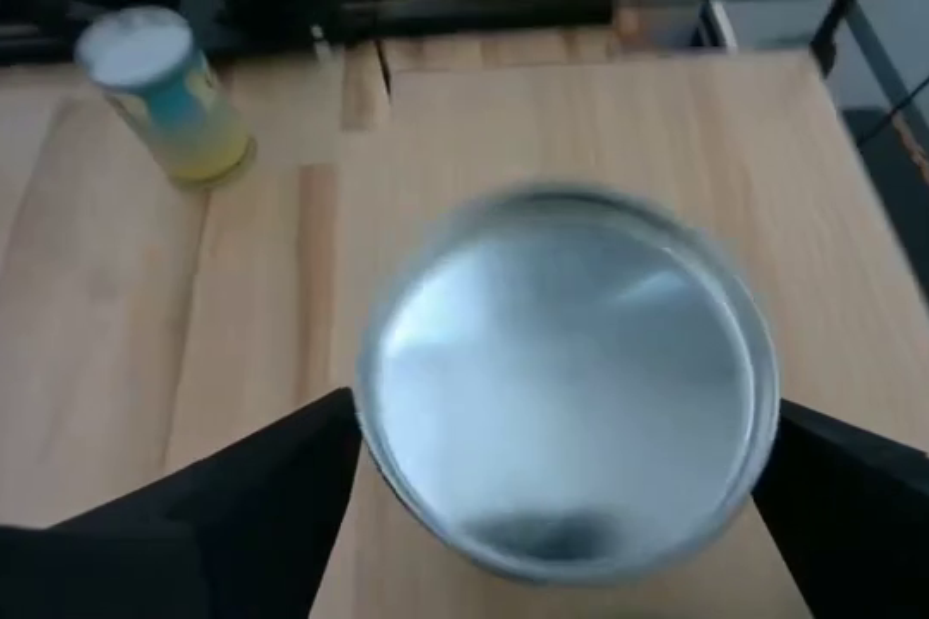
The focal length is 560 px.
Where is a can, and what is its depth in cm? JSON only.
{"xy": [145, 62], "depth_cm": 33.0}
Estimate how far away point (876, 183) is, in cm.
146.8
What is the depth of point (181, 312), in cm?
36.5
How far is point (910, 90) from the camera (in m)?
1.622
